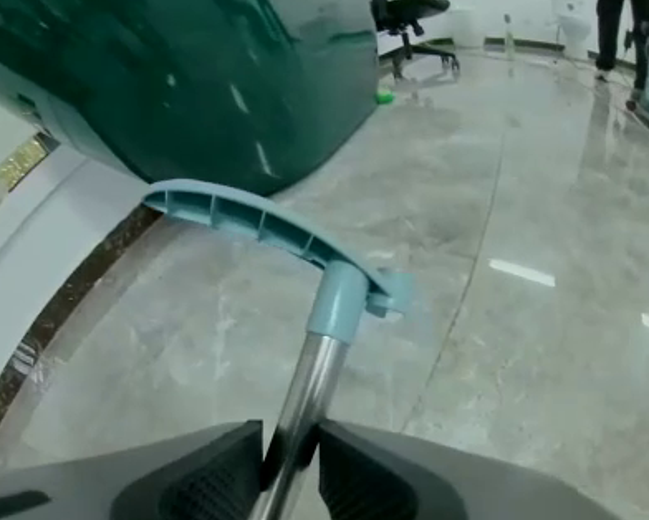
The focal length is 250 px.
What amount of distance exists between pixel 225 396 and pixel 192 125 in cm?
47.8

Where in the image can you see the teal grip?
(254, 229)

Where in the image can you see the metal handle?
(312, 388)

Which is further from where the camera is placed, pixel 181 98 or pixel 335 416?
pixel 181 98

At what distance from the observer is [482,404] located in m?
0.223

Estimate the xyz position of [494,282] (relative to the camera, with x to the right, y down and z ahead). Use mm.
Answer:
(238, 24, 324)

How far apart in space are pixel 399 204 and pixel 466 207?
0.122 meters

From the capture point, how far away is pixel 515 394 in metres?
0.219

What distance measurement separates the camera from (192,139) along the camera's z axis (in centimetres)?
44.2

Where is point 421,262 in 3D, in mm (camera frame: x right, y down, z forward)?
(148, 1, 379)

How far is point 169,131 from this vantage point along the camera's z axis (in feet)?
1.332

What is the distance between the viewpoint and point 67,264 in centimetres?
60.3

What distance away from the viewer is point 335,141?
0.712m

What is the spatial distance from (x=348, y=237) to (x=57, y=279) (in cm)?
95.1

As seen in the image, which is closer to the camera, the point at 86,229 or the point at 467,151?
the point at 467,151

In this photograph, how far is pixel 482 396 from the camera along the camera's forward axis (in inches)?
9.03

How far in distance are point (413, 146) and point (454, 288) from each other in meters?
0.473

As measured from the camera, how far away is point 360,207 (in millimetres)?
516

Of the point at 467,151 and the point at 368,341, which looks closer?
the point at 368,341
